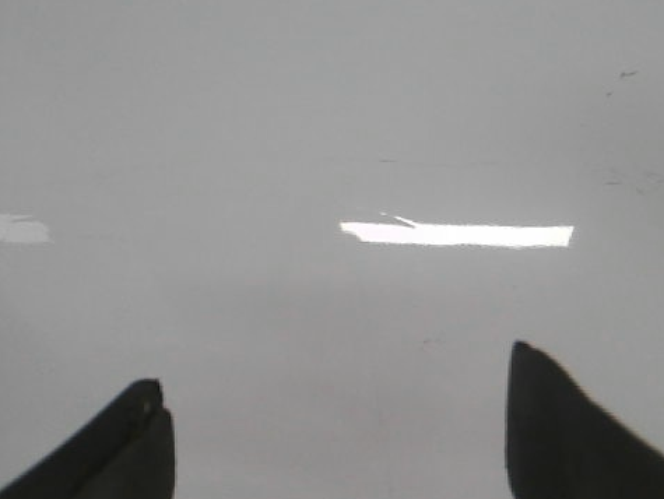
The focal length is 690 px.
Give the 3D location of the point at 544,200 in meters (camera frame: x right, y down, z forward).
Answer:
(0.116, -0.027, 0.376)

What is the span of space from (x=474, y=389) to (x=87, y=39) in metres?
0.295

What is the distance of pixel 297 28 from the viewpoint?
0.388 m

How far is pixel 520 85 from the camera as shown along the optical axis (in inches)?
14.89

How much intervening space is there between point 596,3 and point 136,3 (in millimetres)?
258

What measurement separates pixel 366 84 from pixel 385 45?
0.079 feet

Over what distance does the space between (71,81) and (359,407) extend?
24.9 centimetres

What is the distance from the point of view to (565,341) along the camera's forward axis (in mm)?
373

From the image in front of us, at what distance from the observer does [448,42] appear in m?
0.382

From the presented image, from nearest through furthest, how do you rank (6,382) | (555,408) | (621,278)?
(555,408) < (621,278) < (6,382)

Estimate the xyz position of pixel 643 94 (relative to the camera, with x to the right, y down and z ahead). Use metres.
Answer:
(0.168, -0.084, 0.374)

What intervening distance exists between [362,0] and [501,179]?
0.416 feet

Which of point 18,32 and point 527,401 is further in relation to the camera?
point 18,32

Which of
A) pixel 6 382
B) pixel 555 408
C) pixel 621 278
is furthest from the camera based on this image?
pixel 6 382

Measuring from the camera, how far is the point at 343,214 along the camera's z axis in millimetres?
385

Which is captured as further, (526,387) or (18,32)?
(18,32)

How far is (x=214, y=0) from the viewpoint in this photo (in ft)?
1.285

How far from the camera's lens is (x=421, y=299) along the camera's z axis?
380 mm

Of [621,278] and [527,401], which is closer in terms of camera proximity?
[527,401]

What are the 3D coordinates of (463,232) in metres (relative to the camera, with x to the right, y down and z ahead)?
(0.072, -0.009, 0.379)

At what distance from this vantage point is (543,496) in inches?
4.01

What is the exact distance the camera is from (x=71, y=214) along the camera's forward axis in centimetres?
39.9

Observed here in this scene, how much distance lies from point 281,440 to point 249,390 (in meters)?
0.033
